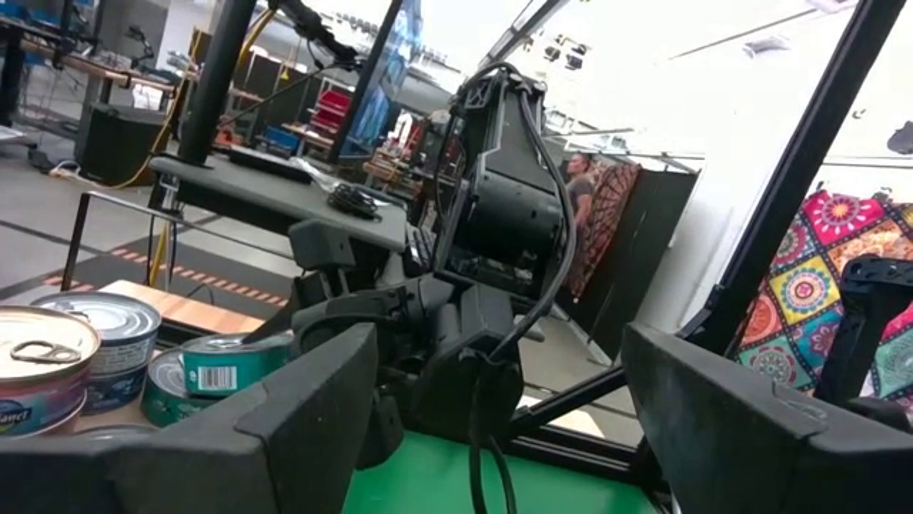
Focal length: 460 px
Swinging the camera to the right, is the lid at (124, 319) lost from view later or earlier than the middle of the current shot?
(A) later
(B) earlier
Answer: (B) earlier
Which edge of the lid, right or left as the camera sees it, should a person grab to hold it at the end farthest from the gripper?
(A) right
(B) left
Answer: (B) left
